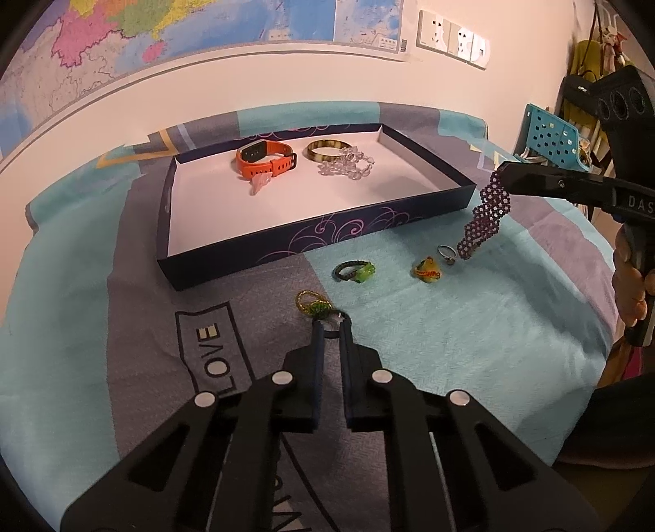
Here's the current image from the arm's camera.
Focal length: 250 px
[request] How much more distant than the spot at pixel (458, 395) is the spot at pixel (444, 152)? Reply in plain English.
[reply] By about 28.9 centimetres.
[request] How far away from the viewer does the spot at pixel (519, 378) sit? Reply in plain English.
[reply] I'd say 12.3 centimetres.
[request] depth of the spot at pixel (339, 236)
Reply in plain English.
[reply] I'd say 19.1 centimetres.
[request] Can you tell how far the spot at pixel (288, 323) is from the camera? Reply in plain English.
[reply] Around 14.9 centimetres.
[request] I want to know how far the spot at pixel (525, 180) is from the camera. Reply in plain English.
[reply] The depth is 10.9 centimetres.
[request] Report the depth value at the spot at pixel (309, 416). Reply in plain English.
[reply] 6.5 centimetres or so.
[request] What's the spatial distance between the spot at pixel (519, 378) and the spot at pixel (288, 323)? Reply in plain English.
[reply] ~16.4 centimetres
